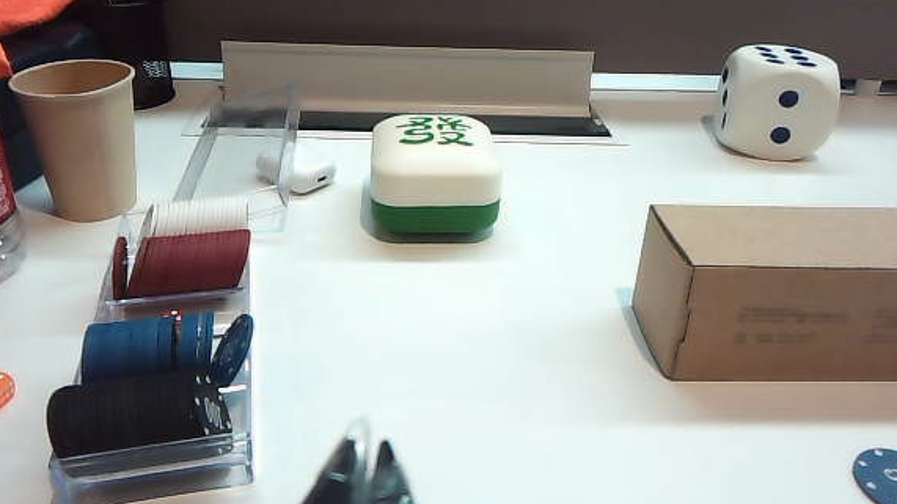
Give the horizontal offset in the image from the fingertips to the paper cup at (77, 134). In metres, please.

Left: 0.216 m.

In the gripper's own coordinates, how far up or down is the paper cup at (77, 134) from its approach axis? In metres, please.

Down: 0.110 m.

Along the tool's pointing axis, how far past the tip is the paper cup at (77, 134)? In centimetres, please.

33.9 cm.

